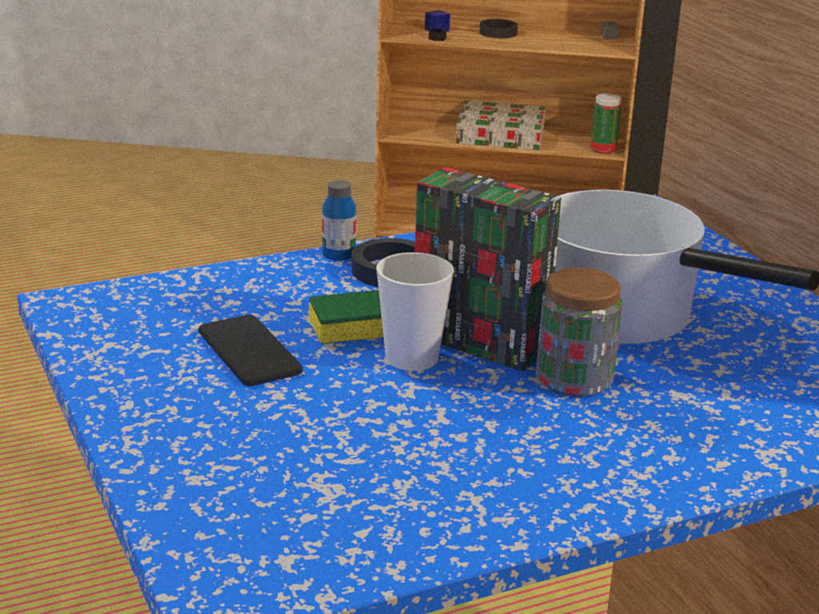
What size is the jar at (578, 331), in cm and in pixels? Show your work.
True size: about 14.0 cm
Endpoints: (572, 396), (585, 268)
Apparent size = sqrt((585 - 572)^2 + (396 - 268)^2) = 129 px
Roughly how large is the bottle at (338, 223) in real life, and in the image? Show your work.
True size: about 10.5 cm
Endpoints: (338, 260), (340, 180)
Apparent size = sqrt((340 - 338)^2 + (260 - 180)^2) = 80 px
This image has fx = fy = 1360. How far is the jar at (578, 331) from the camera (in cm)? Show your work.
Depth = focal length * true size / apparent size = 1360 * 14.0 / 129 = 147.6 cm
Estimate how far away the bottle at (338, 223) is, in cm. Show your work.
Depth = focal length * true size / apparent size = 1360 * 10.5 / 80 = 178.5 cm
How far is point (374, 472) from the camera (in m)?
1.336
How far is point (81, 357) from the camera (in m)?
1.523
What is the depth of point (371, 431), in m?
1.404
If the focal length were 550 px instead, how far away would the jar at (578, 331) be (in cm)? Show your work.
Depth = focal length * true size / apparent size = 550 * 14.0 / 129 = 59.7 cm
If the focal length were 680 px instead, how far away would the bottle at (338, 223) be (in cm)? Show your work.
Depth = focal length * true size / apparent size = 680 * 10.5 / 80 = 89.2 cm
